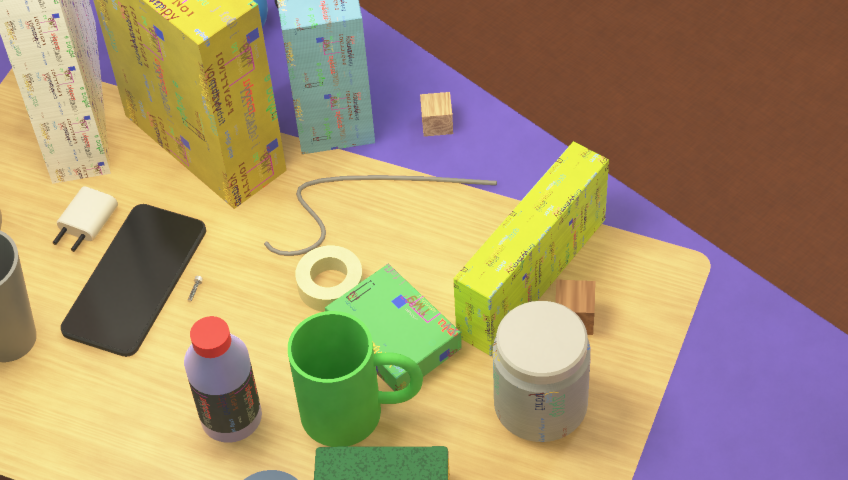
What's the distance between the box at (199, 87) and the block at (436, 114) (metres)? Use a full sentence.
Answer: A straight line from the box at (199, 87) to the block at (436, 114) would be 0.24 m long.
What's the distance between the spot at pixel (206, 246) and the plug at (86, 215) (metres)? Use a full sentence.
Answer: A straight line from the spot at pixel (206, 246) to the plug at (86, 215) would be 0.11 m long.
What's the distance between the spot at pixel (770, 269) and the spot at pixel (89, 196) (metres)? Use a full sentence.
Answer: A straight line from the spot at pixel (770, 269) to the spot at pixel (89, 196) would be 1.08 m long.
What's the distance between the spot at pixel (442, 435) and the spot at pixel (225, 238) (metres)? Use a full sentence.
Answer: A straight line from the spot at pixel (442, 435) to the spot at pixel (225, 238) would be 0.28 m long.
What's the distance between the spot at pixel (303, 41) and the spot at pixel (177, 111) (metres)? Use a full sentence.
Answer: A straight line from the spot at pixel (303, 41) to the spot at pixel (177, 111) would be 0.13 m long.
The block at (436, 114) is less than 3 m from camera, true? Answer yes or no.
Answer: yes
